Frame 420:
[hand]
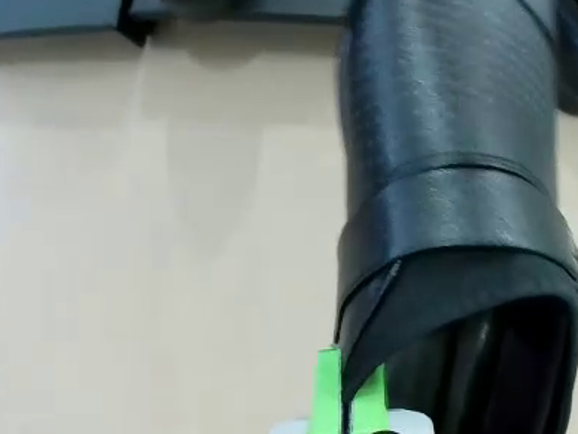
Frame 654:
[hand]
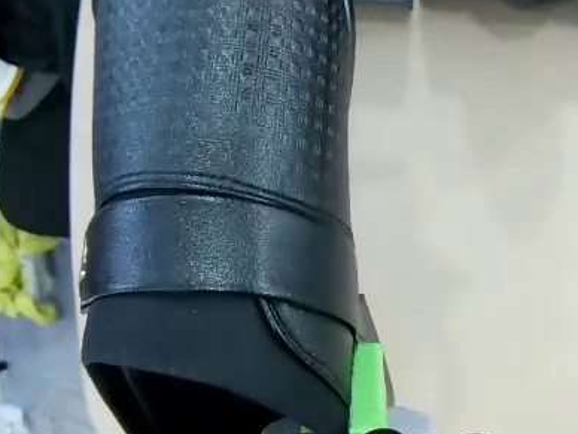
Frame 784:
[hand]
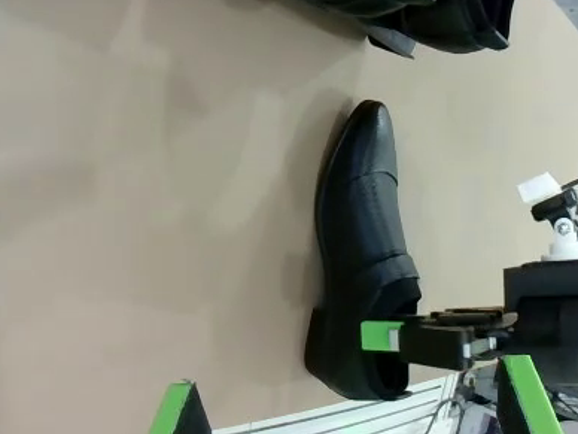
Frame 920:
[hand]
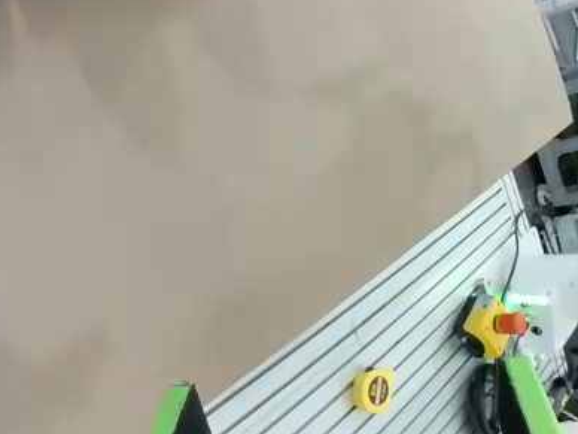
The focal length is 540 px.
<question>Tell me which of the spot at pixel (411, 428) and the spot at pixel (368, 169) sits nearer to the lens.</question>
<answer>spot at pixel (368, 169)</answer>
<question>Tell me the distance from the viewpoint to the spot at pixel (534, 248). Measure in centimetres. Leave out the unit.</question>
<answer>102.3</answer>
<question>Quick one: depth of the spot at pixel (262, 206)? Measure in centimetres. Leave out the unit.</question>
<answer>46.8</answer>
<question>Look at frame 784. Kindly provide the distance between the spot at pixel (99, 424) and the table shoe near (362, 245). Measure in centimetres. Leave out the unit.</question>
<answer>26.2</answer>
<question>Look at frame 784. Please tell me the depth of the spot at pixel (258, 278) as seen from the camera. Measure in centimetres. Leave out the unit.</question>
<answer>45.9</answer>
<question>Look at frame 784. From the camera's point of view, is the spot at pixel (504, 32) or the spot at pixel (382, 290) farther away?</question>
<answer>spot at pixel (382, 290)</answer>
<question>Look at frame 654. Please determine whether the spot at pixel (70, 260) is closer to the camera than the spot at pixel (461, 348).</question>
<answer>No</answer>
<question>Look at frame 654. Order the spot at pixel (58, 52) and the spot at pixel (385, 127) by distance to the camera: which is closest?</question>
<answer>spot at pixel (385, 127)</answer>
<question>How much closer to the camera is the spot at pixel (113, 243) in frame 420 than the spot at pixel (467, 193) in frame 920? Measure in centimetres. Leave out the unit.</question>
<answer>24.6</answer>
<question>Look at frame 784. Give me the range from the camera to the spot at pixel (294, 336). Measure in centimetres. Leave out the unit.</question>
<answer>50.0</answer>
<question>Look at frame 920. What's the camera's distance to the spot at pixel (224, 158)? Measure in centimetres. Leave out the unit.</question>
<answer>44.8</answer>
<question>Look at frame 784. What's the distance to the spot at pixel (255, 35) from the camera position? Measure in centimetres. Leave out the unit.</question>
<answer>40.8</answer>
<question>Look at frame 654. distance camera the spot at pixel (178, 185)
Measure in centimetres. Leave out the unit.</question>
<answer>11.0</answer>
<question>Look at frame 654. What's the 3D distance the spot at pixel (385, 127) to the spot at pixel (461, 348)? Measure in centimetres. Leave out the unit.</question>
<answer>18.6</answer>
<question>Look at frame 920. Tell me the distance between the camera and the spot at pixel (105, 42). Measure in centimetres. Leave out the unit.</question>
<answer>39.0</answer>
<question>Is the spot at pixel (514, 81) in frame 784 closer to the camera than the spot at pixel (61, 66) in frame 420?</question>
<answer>No</answer>
